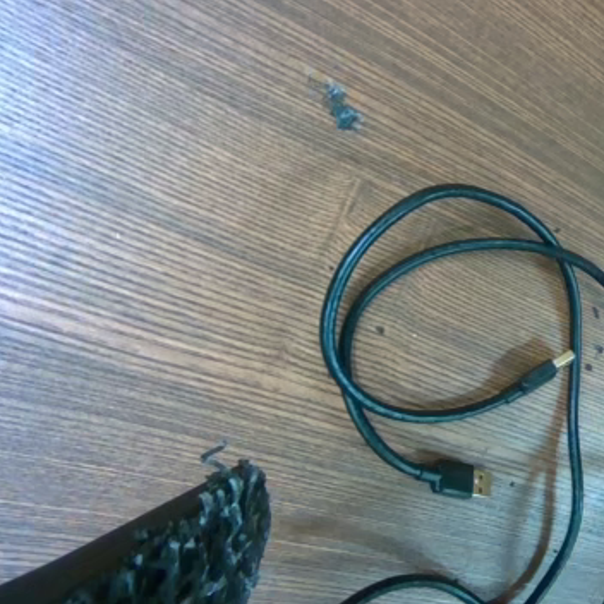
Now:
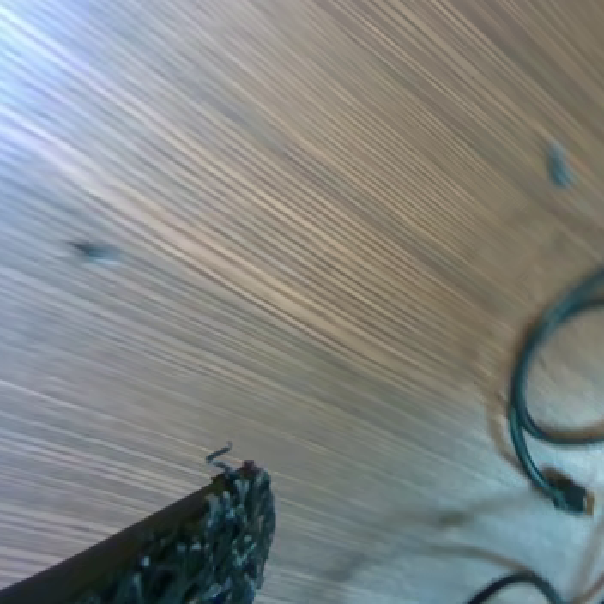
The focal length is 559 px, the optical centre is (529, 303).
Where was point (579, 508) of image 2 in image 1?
[467, 491]
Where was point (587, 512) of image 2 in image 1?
[482, 492]
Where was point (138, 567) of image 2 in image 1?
on the gripper
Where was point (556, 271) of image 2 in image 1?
[372, 226]
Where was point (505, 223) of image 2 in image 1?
[289, 181]
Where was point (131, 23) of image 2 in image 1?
out of view
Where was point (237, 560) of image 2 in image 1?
on the gripper
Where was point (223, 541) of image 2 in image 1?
on the gripper
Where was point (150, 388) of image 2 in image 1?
out of view
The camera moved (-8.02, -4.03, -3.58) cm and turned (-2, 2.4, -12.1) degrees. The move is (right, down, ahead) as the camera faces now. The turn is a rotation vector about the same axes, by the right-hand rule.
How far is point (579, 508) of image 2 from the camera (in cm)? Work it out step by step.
Match in image 1: (467, 491)
Lens distortion: small
Without the rotation = (467, 491) rotated by (2, -2.4, 12.1) degrees = (408, 451)
Shift in x = 408 - 579 = -171 px
Pixels from centre = 408 - 529 = -121 px
Depth = (focal length · move right - pixels from centre · move ahead) / shift = (559 · (-8.02) - (-121) · (-3.58)) / (-171) = (-4483.18 - 433.18) / (-171) = -4916.36 / (-171) = 28.8 cm
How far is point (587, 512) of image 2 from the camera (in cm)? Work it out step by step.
Match in image 1: (482, 492)
Lens distortion: small
Without the rotation = (482, 492) rotated by (2, -2.4, 12.1) degrees = (423, 455)
Shift in x = 423 - 587 = -164 px
Pixels from centre = 423 - 529 = -106 px
Depth = (focal length · move right - pixels from centre · move ahead) / shift = (559 · (-8.02) - (-106) · (-3.58)) / (-164) = (-4483.18 - 379.48) / (-164) = -4862.66 / (-164) = 29.7 cm
